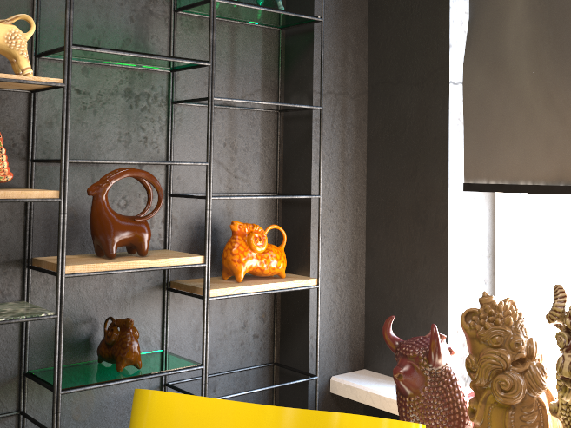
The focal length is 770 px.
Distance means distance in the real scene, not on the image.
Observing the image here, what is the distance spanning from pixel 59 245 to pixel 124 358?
446 mm

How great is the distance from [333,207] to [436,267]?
1.55 ft

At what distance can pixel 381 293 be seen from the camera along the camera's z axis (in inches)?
123

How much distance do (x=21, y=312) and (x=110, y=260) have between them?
31 centimetres

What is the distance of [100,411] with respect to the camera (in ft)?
8.87

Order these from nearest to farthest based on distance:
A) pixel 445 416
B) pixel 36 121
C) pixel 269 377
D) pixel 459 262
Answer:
pixel 445 416 < pixel 36 121 < pixel 459 262 < pixel 269 377

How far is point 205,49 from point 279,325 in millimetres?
1139

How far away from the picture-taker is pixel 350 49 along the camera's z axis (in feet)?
10.1

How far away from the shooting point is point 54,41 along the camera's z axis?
2516mm

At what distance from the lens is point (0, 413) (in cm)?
250

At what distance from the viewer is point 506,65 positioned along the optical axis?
260cm

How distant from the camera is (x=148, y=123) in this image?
274 cm

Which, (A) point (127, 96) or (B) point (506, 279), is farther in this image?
(B) point (506, 279)

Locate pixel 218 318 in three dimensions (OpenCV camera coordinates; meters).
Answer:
(-0.25, 0.39, 2.98)

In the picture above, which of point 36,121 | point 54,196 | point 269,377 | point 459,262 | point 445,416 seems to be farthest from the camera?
point 269,377

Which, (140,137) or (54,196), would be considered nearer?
(54,196)

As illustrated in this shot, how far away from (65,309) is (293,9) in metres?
1.43

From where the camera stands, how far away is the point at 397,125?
119 inches

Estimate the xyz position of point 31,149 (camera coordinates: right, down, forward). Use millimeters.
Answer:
(-810, -208, 2497)

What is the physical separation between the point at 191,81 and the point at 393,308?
3.88 ft

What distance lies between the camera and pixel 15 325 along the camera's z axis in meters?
2.51

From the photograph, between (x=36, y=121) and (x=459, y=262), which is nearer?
(x=36, y=121)

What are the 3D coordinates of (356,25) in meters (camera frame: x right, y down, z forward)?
(0.29, -0.77, 3.09)
